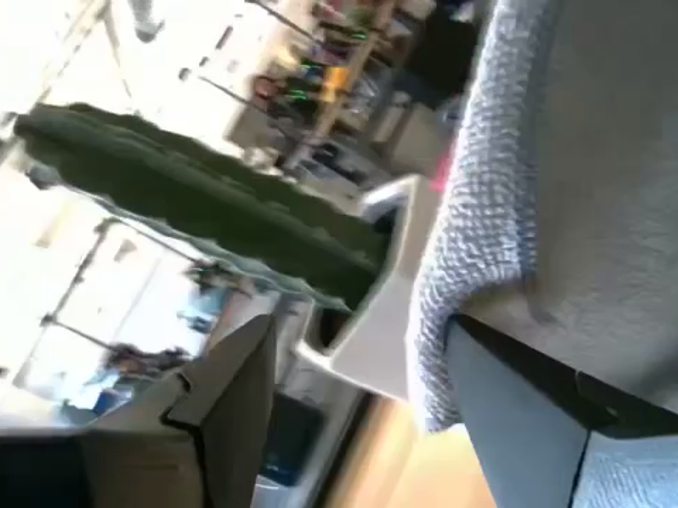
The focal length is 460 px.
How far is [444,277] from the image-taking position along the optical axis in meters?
0.092

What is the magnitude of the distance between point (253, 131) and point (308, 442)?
2.503 metres

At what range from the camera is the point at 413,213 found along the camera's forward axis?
0.850ft

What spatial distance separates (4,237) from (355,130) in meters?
2.658

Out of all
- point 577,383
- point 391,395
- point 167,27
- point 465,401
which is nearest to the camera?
point 577,383

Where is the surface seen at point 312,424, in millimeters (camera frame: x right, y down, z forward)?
(-159, 1023, 2730)

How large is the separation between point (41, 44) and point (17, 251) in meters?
1.520

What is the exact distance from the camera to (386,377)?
0.268 m

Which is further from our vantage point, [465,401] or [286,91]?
[286,91]

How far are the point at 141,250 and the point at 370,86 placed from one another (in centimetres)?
223.8

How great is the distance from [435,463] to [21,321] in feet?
13.251

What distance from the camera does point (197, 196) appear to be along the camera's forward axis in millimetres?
255

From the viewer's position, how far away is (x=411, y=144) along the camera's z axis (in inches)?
138.97

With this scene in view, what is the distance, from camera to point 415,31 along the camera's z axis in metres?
3.130

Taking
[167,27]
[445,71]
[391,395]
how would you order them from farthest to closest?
1. [167,27]
2. [445,71]
3. [391,395]

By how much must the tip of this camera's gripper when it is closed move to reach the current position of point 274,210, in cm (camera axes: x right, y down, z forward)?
(-4.5, -4.5, 15.5)

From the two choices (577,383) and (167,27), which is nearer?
(577,383)

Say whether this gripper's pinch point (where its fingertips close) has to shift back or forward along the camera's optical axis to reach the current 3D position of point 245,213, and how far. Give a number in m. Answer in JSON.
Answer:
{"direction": "forward", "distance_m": 0.151}

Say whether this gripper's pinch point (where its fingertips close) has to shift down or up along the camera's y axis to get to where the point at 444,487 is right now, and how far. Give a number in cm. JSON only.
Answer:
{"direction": "down", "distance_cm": 14.8}

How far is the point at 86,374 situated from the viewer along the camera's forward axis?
11.654ft

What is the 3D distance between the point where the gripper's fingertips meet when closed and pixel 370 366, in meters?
0.158

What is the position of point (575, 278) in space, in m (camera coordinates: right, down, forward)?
(0.051, 0.005, 0.099)

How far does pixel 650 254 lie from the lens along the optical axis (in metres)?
0.097

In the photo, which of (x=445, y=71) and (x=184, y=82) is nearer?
(x=445, y=71)

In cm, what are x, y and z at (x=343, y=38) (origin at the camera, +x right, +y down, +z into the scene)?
(3.5, -167.0, 355.1)

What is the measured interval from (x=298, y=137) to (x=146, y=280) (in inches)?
67.55

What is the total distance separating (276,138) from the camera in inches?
153.48
